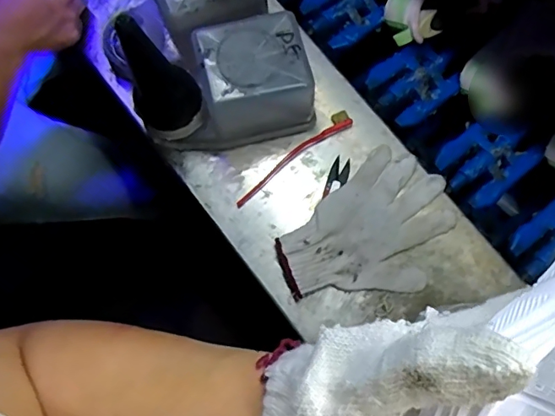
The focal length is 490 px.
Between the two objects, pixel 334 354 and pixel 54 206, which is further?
pixel 54 206

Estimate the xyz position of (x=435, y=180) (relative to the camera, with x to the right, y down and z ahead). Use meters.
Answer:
(0.185, -0.032, 0.563)

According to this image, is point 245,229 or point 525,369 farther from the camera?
point 245,229

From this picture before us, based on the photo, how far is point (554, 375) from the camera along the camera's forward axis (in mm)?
200

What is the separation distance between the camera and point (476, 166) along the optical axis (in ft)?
1.992

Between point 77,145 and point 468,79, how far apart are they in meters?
0.634

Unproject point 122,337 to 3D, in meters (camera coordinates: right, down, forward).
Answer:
(-0.090, 0.076, 0.301)

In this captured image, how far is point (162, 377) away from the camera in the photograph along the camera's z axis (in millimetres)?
273

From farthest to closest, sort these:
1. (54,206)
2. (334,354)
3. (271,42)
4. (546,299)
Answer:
(54,206) > (271,42) > (334,354) > (546,299)

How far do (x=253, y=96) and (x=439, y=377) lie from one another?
371 mm

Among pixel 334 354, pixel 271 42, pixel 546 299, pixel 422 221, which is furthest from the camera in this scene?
pixel 422 221

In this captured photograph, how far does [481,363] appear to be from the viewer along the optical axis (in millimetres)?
161

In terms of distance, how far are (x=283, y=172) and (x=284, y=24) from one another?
167 millimetres

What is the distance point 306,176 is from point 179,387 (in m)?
0.352

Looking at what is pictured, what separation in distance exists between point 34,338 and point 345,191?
0.349m

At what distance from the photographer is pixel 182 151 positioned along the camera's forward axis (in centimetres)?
58.6

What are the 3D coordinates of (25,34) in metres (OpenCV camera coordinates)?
(-0.267, -0.186, 0.547)

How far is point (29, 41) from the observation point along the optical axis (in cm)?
55.0

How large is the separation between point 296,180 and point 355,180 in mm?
69

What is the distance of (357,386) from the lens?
0.199m

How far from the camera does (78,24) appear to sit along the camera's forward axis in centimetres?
59.3

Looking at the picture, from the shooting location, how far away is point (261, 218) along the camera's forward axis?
57.1cm

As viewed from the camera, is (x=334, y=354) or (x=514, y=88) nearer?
(x=334, y=354)
